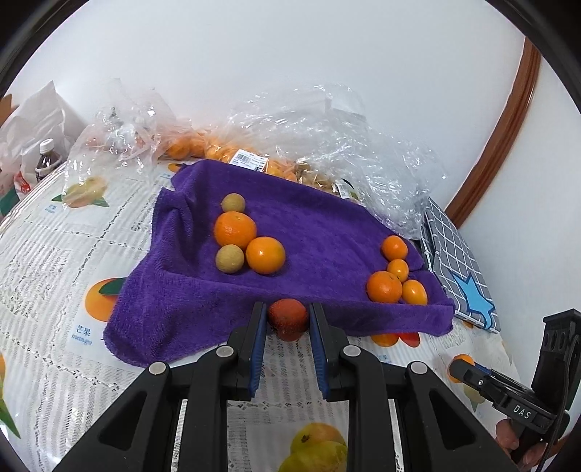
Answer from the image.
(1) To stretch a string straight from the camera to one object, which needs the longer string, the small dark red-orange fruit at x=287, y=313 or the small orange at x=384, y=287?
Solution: the small orange
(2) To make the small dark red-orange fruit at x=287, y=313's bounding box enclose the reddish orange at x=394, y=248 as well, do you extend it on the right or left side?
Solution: right
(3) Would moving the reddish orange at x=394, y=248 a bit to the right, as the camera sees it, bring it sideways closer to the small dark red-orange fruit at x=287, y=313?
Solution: no
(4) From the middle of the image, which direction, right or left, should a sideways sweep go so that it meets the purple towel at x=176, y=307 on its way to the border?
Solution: left
